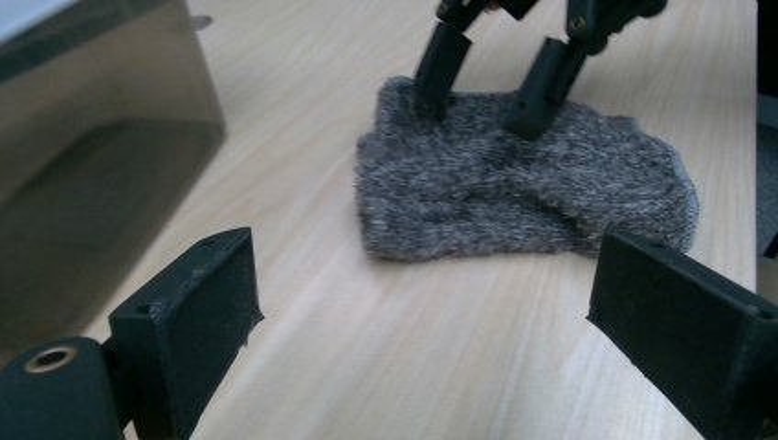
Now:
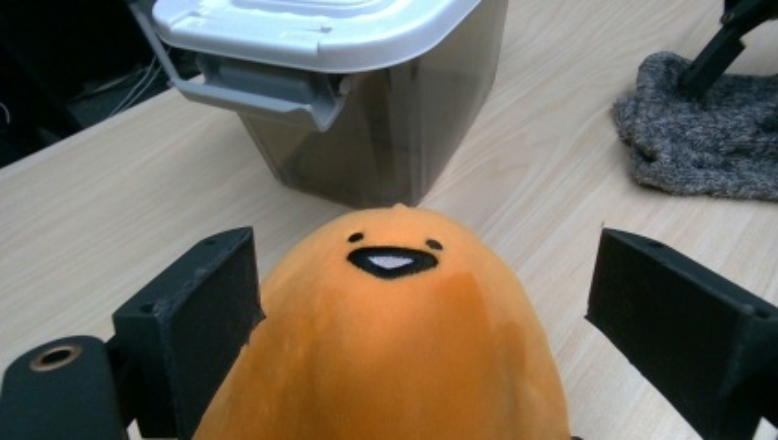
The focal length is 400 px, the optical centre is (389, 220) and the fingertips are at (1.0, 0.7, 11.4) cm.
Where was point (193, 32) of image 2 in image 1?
out of view
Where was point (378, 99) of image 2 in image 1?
out of view
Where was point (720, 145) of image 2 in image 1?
[453, 191]
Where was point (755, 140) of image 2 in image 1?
[484, 181]
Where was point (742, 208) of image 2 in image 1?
[487, 265]
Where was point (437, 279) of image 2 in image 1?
out of view
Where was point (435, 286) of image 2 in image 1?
out of view
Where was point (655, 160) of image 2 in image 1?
[370, 229]
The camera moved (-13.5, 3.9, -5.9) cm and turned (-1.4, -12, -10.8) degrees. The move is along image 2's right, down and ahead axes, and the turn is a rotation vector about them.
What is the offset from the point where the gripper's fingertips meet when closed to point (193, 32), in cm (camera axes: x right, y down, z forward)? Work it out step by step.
Same point in image 1: out of view, so can't triangulate
Depth by eye ≈ 18.3 cm
Right of the camera = (x - centre x) · depth / focal length = (193 - 389) · 18.3 / 400 = -9.0 cm
Down from the camera = (y - centre y) · depth / focal length = (32 - 220) · 18.3 / 400 = -8.6 cm
Offset = (right, down, depth) - fingertips = (-9.0, -8.6, 18.3) - (1.0, 0.7, 11.4) = (-10.0, -9.3, 6.9) cm
Between the fingers? no
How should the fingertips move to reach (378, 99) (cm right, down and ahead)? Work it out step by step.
Same point in image 1: out of view, so can't triangulate
Depth by eye ≈ 19.8 cm
Right of the camera = (x - centre x) · depth / focal length = (378 - 389) · 19.8 / 400 = -0.5 cm
Down from the camera = (y - centre y) · depth / focal length = (99 - 220) · 19.8 / 400 = -6.0 cm
Offset = (right, down, depth) - fingertips = (-0.5, -6.0, 19.8) - (1.0, 0.7, 11.4) = (-1.5, -6.7, 8.4) cm
Between the fingers? no
